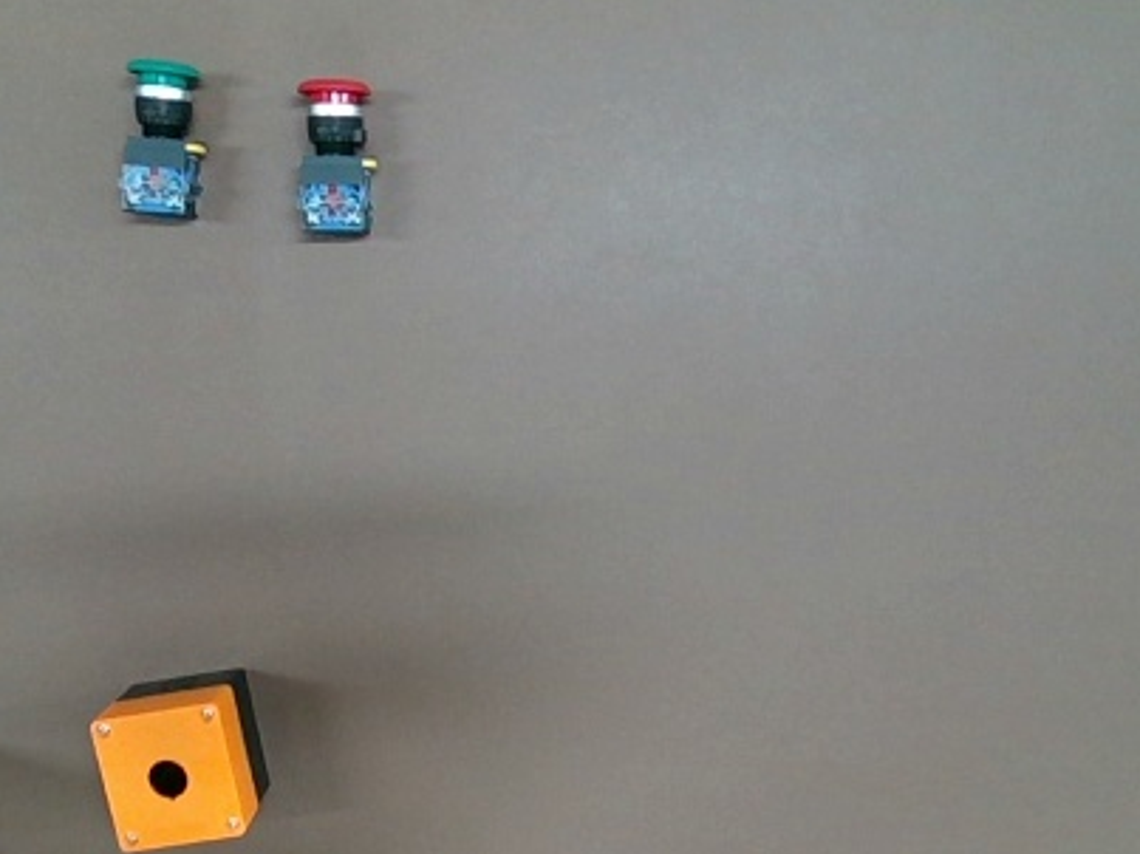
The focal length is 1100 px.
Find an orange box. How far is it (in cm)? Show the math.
Pixel: (179, 750)
Opposite edges: (163, 682), (197, 840)
Span in the image = √((197 − 163)² + (840 − 682)²) = 162 px
True span ≈ 9.0 cm
Depth = focal length × true span / span in the image = 1100 × 9.0 / 162 = 61.1 cm
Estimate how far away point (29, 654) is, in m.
0.653
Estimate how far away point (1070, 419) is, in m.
0.615
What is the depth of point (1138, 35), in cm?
57.8
